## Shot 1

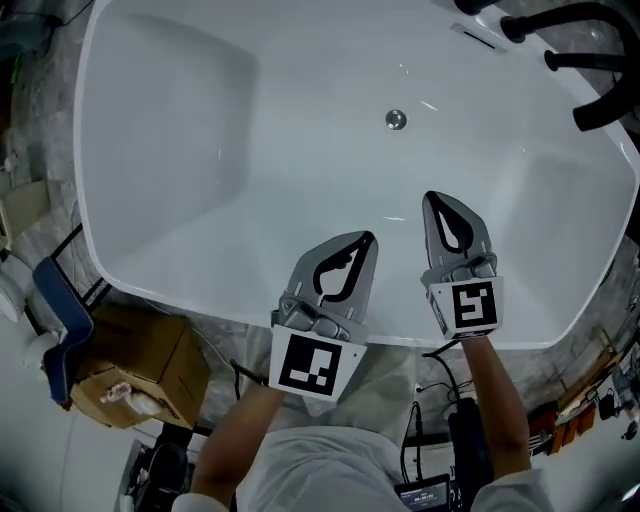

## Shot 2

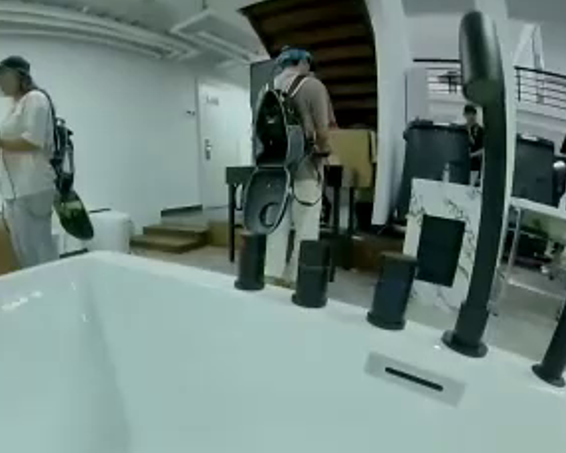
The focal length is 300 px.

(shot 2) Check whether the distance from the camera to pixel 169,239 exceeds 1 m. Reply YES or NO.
YES.

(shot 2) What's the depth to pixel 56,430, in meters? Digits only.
0.41

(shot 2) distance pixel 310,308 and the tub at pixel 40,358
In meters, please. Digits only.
0.55

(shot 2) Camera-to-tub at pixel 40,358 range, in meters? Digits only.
0.44

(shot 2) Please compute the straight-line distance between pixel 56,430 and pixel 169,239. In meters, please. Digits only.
3.09

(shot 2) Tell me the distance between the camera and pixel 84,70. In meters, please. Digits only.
2.92

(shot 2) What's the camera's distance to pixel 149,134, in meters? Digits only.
3.81

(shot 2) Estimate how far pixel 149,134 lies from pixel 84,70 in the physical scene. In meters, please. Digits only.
1.14

